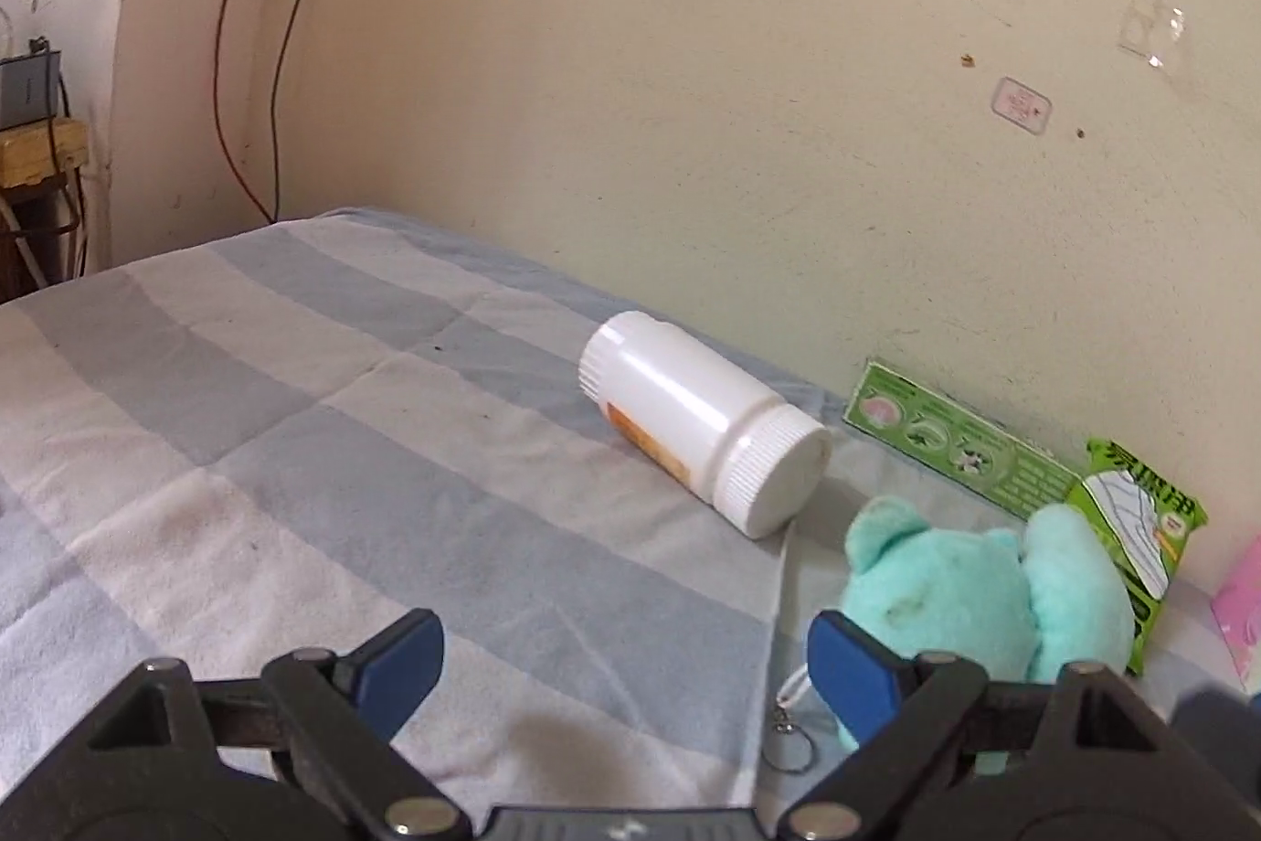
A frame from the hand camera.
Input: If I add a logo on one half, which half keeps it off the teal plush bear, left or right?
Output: Left
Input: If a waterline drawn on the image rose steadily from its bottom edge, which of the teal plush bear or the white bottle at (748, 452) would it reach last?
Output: The white bottle
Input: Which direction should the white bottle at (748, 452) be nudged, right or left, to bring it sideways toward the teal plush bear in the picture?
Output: Right
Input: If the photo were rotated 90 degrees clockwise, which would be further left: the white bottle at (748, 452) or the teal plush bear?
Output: The teal plush bear
